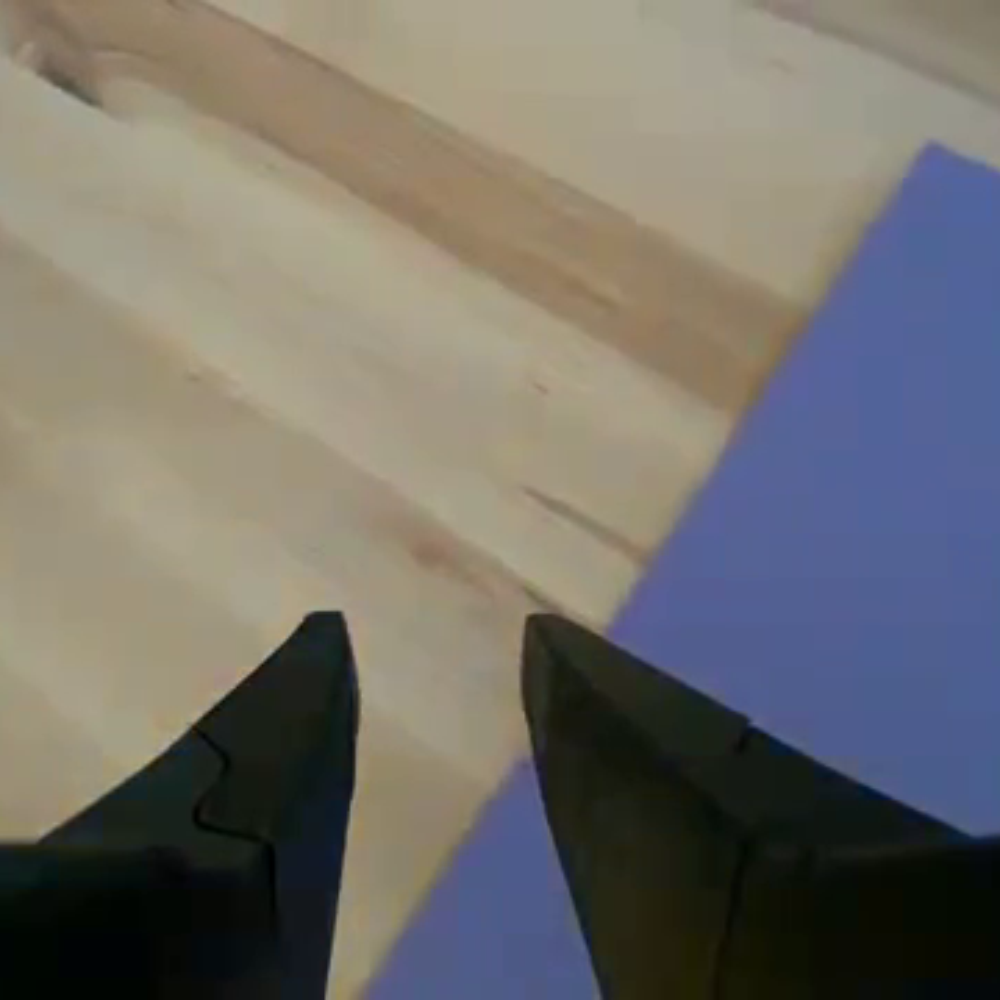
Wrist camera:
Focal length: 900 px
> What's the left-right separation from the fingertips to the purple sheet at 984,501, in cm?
Right: 11.9 centimeters.
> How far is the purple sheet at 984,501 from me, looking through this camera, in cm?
About 18.9 centimeters.
